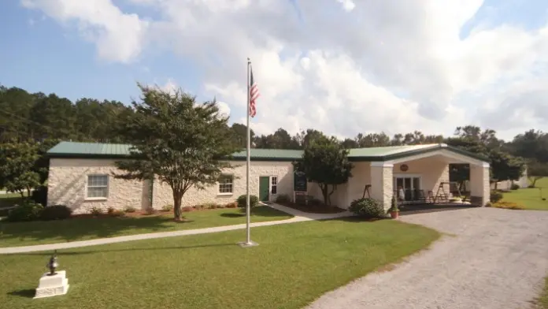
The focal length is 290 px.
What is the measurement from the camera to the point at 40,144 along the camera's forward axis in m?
26.6

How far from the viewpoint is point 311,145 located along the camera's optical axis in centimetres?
2136

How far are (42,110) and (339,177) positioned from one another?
247 ft

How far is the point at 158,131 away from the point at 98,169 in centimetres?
721

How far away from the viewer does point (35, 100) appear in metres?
78.1

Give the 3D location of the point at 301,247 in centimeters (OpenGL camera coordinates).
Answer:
(105, -358, -1115)

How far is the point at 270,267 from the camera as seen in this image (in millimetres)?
8812

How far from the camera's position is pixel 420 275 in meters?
8.44

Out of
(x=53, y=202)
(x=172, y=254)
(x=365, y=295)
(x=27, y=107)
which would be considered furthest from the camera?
(x=27, y=107)

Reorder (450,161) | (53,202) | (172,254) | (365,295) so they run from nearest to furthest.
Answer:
(365,295) < (172,254) < (53,202) < (450,161)

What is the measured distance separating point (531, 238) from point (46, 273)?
17.6m

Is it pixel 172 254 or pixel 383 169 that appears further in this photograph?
pixel 383 169

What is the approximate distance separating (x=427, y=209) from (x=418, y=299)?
623 inches

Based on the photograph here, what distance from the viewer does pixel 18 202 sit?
2406cm

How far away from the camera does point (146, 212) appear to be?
1947 cm

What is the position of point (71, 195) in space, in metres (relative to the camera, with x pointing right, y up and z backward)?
(-12.72, -2.59, -18.08)

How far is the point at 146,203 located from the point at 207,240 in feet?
32.2

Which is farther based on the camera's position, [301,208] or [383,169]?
[301,208]

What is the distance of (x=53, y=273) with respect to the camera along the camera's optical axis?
712 centimetres

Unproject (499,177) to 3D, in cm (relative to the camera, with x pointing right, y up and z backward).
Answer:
(2893, -298, -3697)

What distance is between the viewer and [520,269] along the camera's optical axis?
8.91 metres

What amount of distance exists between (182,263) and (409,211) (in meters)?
16.1

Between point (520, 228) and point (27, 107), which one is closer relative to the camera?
point (520, 228)
